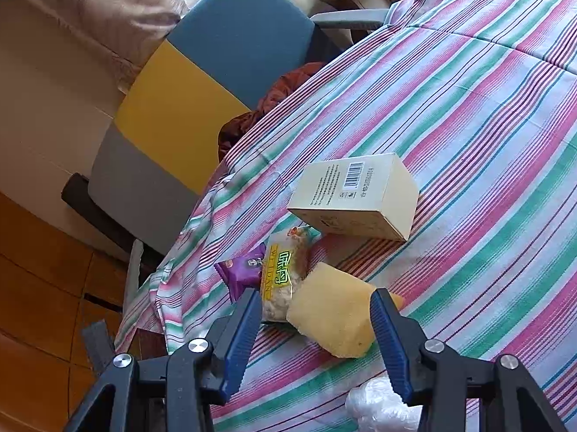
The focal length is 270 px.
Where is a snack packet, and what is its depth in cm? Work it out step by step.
Position in the image: (286, 263)
Endpoints: (279, 321), (289, 229)
Size in pixels = sqrt((289 - 279)**2 + (321 - 229)**2) = 93 px
Physical size ~ 9.0 cm
Depth = focal length * physical size / size in pixels = 270 * 9.0 / 93 = 26.1 cm
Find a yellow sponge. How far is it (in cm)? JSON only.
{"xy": [329, 308], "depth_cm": 18.1}
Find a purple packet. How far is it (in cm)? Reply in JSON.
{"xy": [239, 272], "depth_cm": 27.4}
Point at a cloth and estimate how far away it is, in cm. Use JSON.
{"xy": [239, 125], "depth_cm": 62.0}
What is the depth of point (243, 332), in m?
0.089
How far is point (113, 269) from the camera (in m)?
1.256
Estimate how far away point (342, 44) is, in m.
0.859
